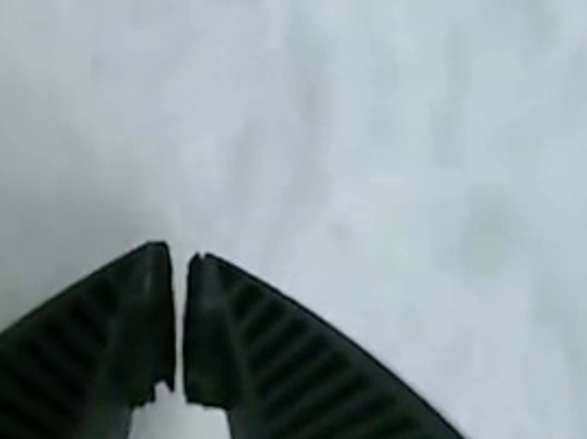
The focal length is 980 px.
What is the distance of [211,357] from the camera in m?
0.119

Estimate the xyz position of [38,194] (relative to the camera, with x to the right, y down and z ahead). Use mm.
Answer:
(-36, -3, 138)

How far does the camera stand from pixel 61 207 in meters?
0.139

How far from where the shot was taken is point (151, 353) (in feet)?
0.398

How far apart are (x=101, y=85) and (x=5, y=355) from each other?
46 millimetres

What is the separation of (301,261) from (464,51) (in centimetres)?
3.9

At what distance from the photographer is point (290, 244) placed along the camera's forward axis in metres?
0.144

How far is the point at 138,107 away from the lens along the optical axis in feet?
0.459

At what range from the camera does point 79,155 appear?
0.139 metres

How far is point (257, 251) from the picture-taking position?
0.469ft

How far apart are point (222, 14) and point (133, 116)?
0.020 metres

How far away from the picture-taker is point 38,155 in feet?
0.452

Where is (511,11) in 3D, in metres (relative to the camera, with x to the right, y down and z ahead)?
(0.032, -0.031, 0.148)

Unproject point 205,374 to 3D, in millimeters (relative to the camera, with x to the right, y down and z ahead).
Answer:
(-11, 19, 120)

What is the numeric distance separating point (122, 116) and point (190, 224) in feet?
0.060

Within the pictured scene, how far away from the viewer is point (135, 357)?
117 millimetres

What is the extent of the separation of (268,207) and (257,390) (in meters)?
0.042
